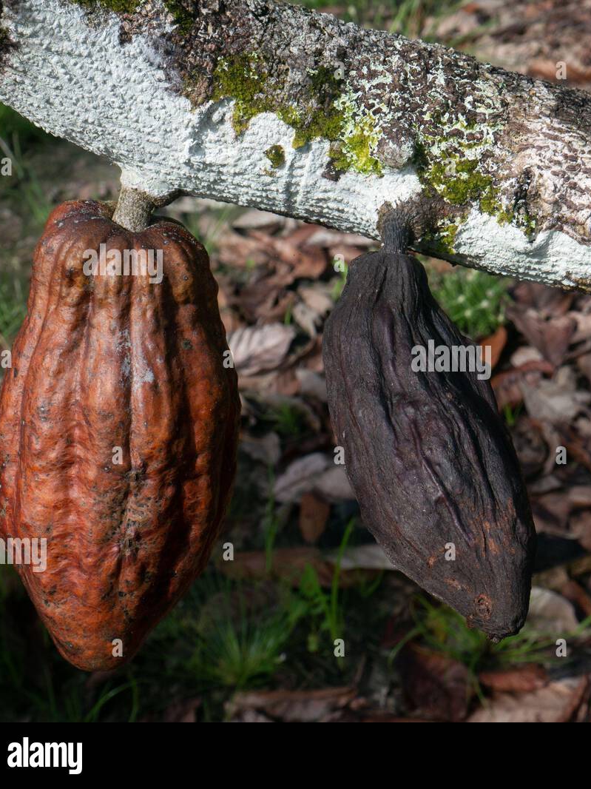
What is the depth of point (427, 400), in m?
0.45
